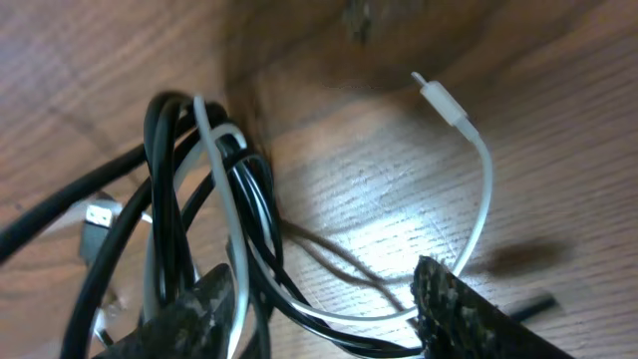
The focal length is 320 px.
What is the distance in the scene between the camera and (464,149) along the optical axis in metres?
0.13

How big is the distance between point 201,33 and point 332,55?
2.25 inches

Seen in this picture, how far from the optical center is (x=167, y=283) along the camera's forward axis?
0.10m

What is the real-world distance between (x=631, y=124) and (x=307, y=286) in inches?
5.86

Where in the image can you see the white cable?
(485,187)

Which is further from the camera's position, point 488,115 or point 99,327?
point 99,327

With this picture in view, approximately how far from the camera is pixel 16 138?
180 mm

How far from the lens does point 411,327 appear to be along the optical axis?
0.271 ft

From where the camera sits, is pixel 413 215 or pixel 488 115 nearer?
pixel 488 115

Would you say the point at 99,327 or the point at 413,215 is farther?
the point at 99,327

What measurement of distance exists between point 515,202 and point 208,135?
125mm

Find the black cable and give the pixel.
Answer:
(159,171)

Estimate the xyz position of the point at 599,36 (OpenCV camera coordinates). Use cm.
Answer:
(9.4, -4.7, 10.7)

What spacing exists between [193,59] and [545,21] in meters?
0.14

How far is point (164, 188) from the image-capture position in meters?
0.10

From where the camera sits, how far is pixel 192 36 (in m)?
0.14

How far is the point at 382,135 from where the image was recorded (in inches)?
5.27

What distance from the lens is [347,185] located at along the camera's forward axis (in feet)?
0.47

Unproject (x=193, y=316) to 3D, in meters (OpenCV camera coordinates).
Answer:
(-0.027, 0.030, 0.071)
